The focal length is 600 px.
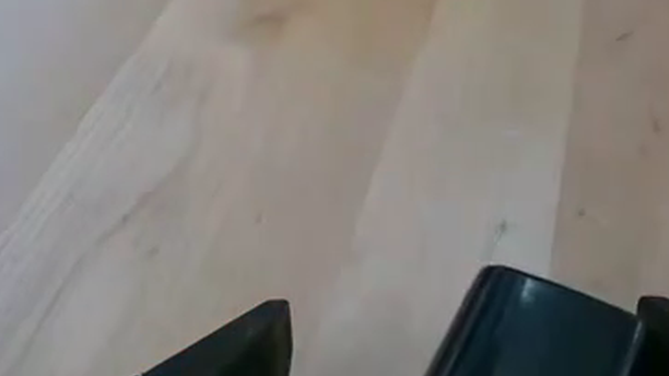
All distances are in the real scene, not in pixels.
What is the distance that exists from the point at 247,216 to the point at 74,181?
0.048 metres

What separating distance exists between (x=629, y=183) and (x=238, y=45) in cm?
10.9

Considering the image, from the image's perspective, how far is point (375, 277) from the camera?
0.122 m

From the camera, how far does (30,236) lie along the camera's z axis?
149 millimetres

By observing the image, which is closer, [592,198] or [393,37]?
[592,198]

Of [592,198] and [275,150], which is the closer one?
[592,198]

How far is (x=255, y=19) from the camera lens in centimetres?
17.5

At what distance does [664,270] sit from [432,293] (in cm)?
4.5

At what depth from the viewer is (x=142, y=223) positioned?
0.143 m

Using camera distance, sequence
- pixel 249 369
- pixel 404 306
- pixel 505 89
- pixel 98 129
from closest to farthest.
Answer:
pixel 249 369 → pixel 404 306 → pixel 505 89 → pixel 98 129

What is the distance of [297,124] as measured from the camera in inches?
5.90

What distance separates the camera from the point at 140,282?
0.441ft

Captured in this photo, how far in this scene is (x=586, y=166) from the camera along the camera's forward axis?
124 mm

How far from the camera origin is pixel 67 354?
129 millimetres

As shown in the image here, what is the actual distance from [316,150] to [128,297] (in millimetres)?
53

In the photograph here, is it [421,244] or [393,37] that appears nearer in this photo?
[421,244]

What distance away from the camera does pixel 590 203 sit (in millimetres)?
120

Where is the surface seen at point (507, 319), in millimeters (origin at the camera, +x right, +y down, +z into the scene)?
(25, 19, 84)

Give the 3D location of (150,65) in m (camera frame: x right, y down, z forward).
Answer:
(-0.050, -0.034, 0.173)

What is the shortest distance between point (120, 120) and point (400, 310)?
0.093 meters

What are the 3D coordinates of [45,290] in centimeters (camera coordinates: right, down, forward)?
(-6.3, 2.3, 13.9)

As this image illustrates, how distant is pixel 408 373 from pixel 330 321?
0.75 inches

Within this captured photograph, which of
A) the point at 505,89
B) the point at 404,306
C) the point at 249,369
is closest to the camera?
the point at 249,369
